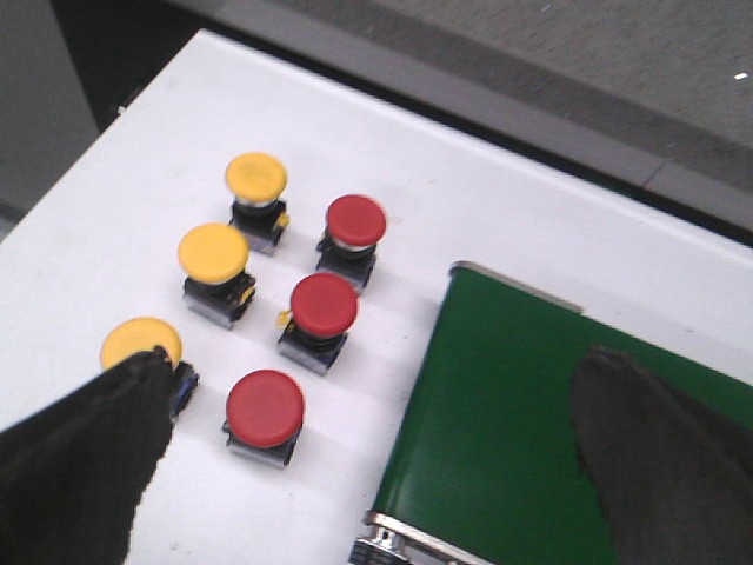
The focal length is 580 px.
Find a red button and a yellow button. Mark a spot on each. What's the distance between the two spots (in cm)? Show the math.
Red button: pixel (265, 400), depth ~ 28.6 cm
Yellow button: pixel (213, 252), depth ~ 32.4 cm
Difference in the image plane ~ 8.2 cm
Depth difference = 32.4 - 28.6 = 3.8 cm
Distance = sqrt(difference in the image plane**2 + depth difference**2) = sqrt(8.2**2 + 3.8**2) = 9.0 cm
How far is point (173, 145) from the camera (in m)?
0.445
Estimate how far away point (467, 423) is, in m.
0.302
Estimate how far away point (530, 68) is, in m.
0.428
